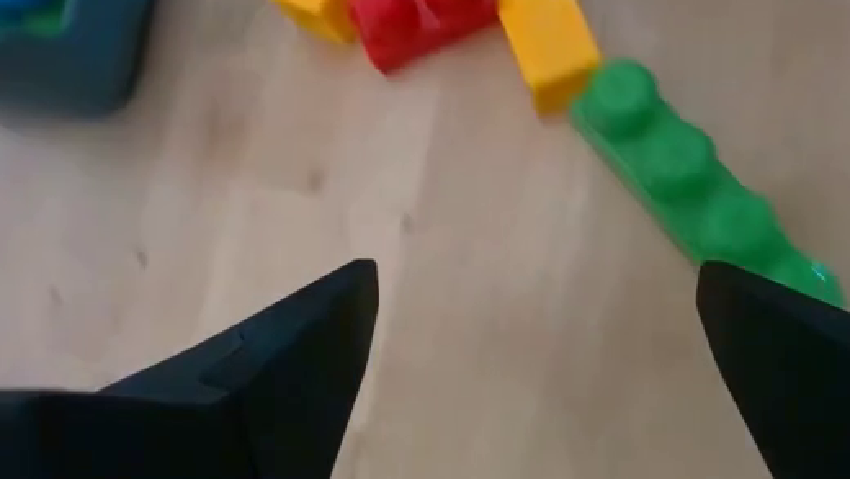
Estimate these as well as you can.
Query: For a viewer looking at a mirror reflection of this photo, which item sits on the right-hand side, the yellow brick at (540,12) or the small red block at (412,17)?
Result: the small red block
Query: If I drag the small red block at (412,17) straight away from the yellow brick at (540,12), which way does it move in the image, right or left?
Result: left
